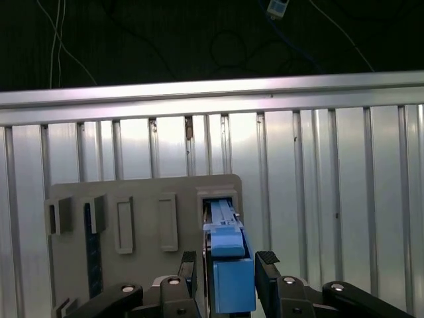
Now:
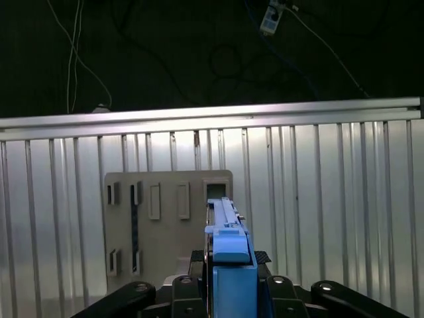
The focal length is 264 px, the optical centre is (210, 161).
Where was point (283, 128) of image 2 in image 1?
[317, 112]
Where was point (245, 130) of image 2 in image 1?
[261, 115]
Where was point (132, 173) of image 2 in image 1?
[92, 184]
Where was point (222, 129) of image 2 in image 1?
[227, 114]
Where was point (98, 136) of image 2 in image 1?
[41, 124]
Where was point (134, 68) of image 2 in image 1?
[124, 56]
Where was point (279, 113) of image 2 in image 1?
[312, 90]
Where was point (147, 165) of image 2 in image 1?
[115, 170]
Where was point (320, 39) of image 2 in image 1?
[335, 23]
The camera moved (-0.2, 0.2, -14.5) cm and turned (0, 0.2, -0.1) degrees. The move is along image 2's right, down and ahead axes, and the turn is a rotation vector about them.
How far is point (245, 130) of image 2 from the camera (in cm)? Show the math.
Match in image 1: (261, 115)
Lens distortion: small
Without the rotation = (261, 115) rotated by (0, -0.2, 0.1) degrees = (260, 115)
Shift in x = 260 - 245 = 15 px
Pixels from centre = 260 - 210 = 50 px
Depth = (focal length * move right - pixels from centre * move ahead) / shift = (264 * (-0.2) - 50 * (-14.5)) / 15 = (-52.8 - (-725)) / 15 = 672.2 / 15 = 44.8 cm
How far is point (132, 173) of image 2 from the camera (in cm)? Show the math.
Match in image 1: (92, 184)
Lens distortion: small
Without the rotation = (92, 184) rotated by (0, -0.2, 0.1) degrees = (91, 184)
Shift in x = 91 - 132 = -41 px
Pixels from centre = 91 - 210 = -119 px
Depth = (focal length * move right - pixels from centre * move ahead) / shift = (264 * (-0.2) - (-119) * (-14.5)) / (-41) = (-52.8 - 1725.5) / (-41) = -1778.3 / (-41) = 43.4 cm
